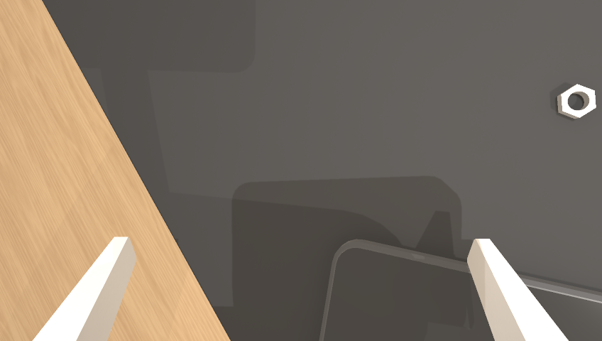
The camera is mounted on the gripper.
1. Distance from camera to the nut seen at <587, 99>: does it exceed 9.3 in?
no
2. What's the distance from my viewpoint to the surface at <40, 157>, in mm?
1029 mm
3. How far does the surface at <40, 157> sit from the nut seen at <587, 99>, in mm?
1152 mm
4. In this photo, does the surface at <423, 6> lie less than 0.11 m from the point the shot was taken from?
no
